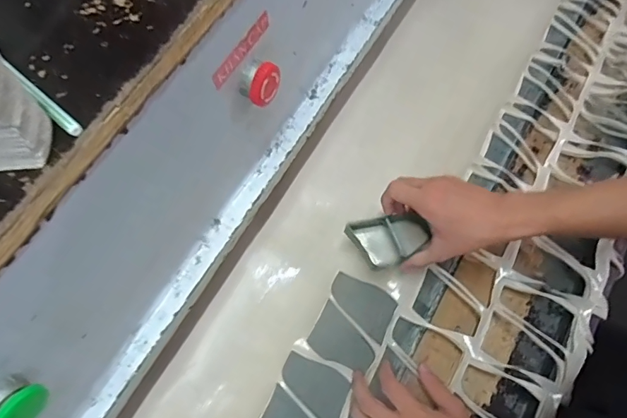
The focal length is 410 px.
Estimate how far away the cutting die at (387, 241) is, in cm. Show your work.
Endpoints: (355, 246), (429, 230)
True span ≈ 9.6 cm
Span in pixels = √((429 − 355)² + (246 − 230)²) = 76 px
Depth = focal length × true span ÷ span in pixels = 410 × 9.6 ÷ 76 = 51.8 cm
